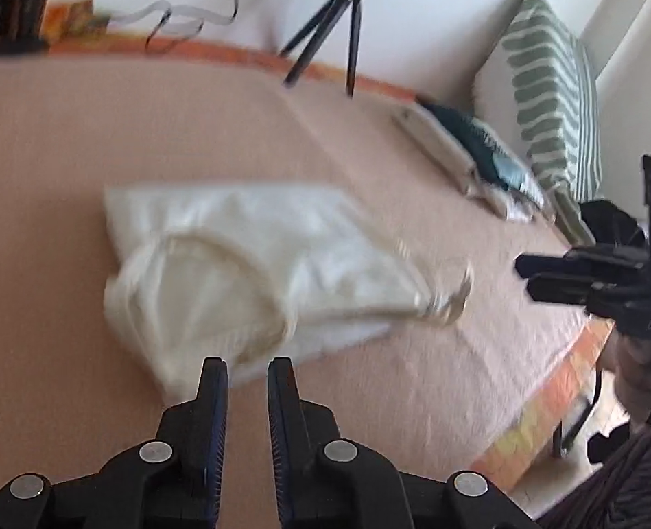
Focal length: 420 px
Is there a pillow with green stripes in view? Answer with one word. Yes
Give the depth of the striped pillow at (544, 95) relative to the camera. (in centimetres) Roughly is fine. 85
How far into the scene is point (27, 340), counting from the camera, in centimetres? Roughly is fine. 18
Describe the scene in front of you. A cream-coloured cloth item that looks like a bag with cord-like straps lies on a pinkish-tan covered surface with an orange patterned border. Behind it are black tripod-like legs, some folded fabric and a green and white striped pillow against a pale wall. Your two black gripper fingers are at the bottom, and another black gripper-like device is at the right edge.
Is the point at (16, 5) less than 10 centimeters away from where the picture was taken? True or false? False
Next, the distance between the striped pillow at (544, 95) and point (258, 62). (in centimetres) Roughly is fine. 70
